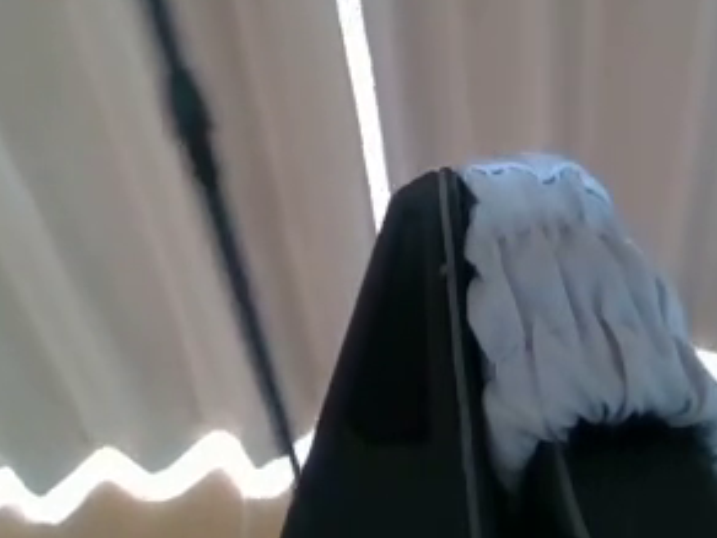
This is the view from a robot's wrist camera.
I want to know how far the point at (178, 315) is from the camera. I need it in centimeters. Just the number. 108.4
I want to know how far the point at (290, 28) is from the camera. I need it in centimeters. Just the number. 81.5
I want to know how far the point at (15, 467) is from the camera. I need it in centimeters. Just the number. 125.3
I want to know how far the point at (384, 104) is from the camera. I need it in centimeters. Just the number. 86.5
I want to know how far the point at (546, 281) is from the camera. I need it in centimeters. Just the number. 8.8
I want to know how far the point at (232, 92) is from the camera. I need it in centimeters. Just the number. 88.3
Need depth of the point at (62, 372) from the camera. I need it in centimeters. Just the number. 119.7
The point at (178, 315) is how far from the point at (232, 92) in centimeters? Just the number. 34.2
